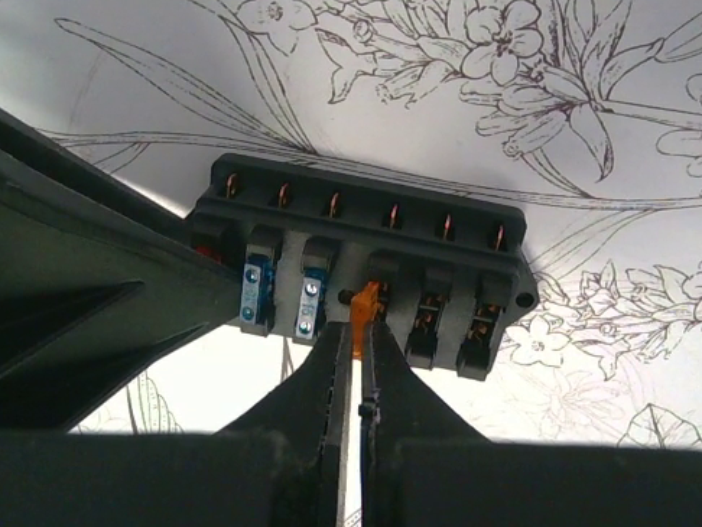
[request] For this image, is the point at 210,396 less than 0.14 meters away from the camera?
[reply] no
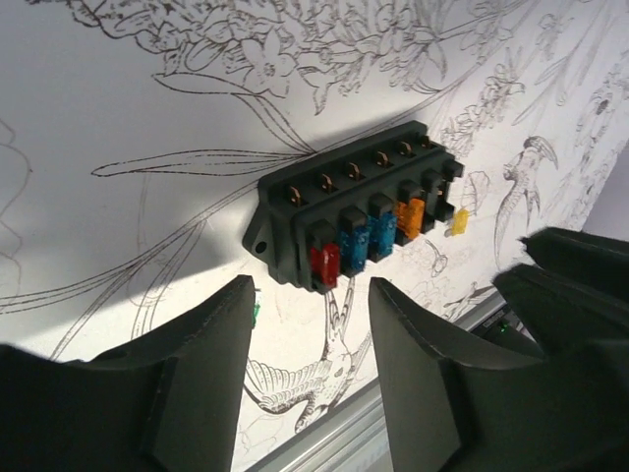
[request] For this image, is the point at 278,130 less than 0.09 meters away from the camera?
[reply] no
